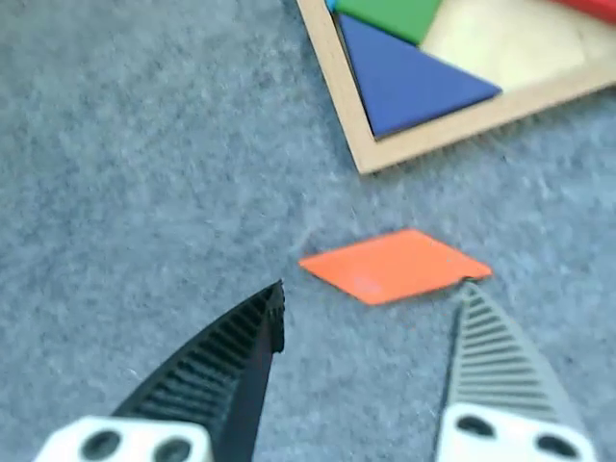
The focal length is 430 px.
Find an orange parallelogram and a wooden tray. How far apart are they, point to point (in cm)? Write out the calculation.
Orange parallelogram: at (392, 267), depth ≈ 16.8 cm
Wooden tray: at (561, 60), depth ≈ 15.5 cm
Difference across the image ≈ 9.4 cm
Depth difference = 16.8 − 15.5 = 1.3 cm
Distance = √(difference across the image² + depth difference²) = √(9.4² + 1.3²) = 9.5 cm
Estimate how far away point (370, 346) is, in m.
0.19
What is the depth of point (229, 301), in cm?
19.3
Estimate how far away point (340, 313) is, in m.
0.18
